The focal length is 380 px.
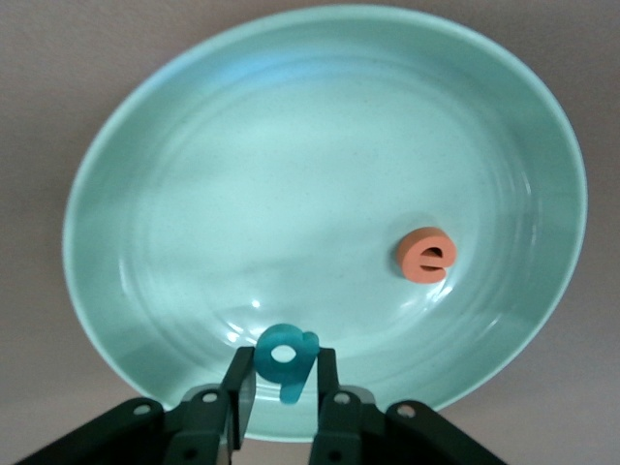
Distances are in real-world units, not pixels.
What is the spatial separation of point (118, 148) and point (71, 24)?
0.134ft

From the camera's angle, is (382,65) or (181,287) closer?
(382,65)

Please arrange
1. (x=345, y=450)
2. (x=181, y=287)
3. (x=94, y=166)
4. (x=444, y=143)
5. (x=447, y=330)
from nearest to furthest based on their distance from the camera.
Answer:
(x=345, y=450) < (x=94, y=166) < (x=444, y=143) < (x=181, y=287) < (x=447, y=330)

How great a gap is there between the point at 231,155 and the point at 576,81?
133 mm

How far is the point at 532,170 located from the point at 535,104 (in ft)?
0.097

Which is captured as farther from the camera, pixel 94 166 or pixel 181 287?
pixel 181 287

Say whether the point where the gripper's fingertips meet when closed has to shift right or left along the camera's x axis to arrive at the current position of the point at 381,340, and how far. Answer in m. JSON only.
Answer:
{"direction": "right", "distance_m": 0.046}

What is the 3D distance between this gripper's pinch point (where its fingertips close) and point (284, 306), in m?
0.028

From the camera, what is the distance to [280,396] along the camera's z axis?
15.0cm

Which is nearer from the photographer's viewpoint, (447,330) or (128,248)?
(128,248)

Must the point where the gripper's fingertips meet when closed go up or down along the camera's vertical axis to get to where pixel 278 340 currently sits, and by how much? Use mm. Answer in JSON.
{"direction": "up", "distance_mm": 19}

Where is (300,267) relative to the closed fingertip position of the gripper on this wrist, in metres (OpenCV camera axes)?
(0.006, -0.045, 0.002)

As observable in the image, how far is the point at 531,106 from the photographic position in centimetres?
12.2

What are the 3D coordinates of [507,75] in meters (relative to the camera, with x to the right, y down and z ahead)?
(0.060, -0.049, 0.114)

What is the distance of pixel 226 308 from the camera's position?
0.171m

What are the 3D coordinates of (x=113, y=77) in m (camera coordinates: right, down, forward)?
(-0.066, -0.052, 0.124)

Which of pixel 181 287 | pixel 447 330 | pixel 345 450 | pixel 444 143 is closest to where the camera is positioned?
pixel 345 450

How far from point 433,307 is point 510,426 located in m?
0.140

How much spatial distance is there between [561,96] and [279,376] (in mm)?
154

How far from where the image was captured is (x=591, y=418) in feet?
0.848

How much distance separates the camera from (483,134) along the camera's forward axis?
137 millimetres

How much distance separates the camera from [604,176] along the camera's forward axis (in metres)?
0.163

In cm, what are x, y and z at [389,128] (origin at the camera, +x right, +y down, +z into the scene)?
(2.8, -3.9, 13.7)

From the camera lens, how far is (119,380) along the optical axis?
0.195m

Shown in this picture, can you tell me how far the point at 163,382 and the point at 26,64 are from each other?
136 mm

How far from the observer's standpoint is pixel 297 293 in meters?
0.173

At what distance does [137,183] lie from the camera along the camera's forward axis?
0.431 feet
